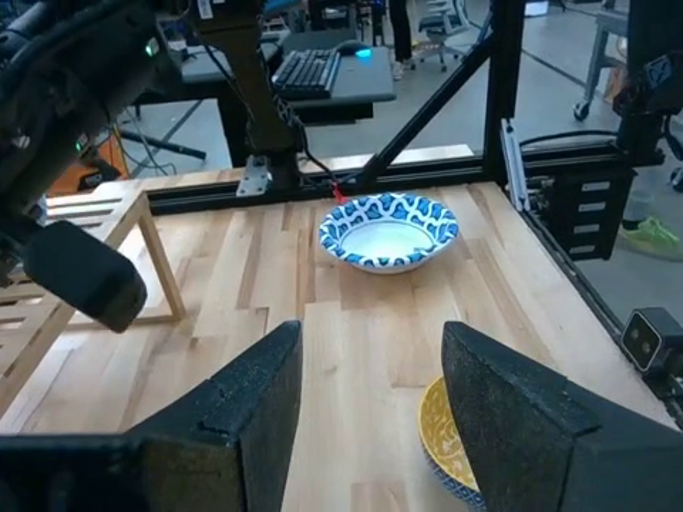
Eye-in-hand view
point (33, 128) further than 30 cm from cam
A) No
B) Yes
A)

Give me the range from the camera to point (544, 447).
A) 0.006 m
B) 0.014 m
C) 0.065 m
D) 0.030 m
C)

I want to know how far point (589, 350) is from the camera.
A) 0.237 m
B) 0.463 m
B)

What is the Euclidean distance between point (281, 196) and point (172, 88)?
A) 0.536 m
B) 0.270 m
A)

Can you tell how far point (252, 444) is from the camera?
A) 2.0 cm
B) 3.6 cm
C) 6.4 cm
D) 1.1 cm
C)

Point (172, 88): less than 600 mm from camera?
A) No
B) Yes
B)

